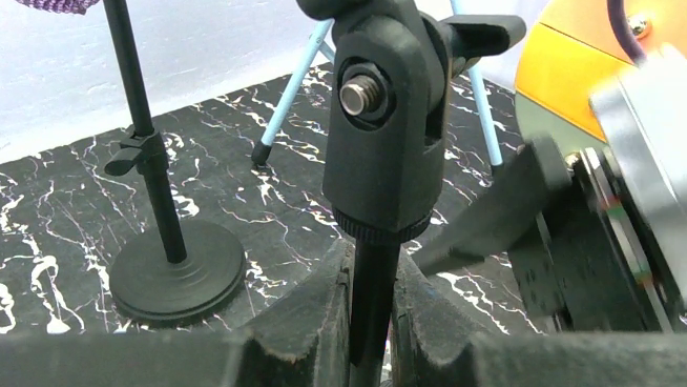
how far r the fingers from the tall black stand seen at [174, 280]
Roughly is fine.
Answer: 11 inches
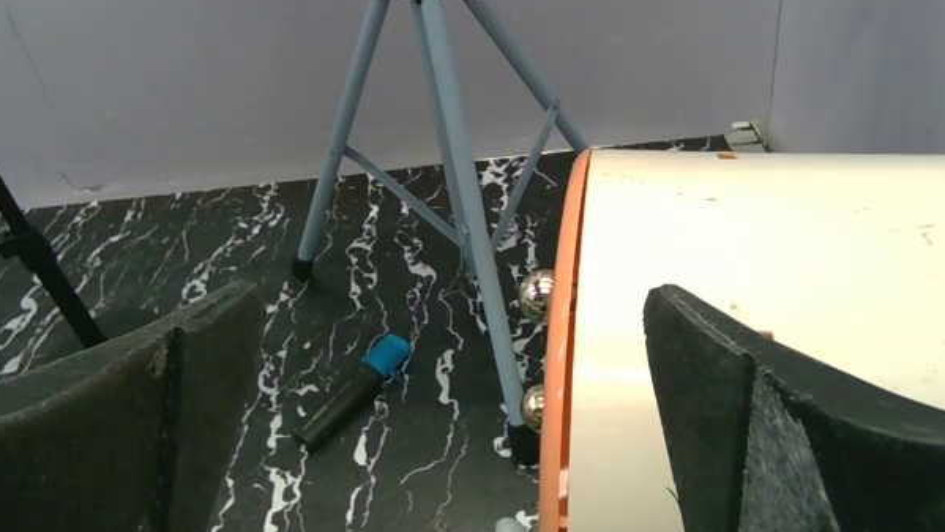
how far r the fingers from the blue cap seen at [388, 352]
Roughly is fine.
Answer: 16 inches
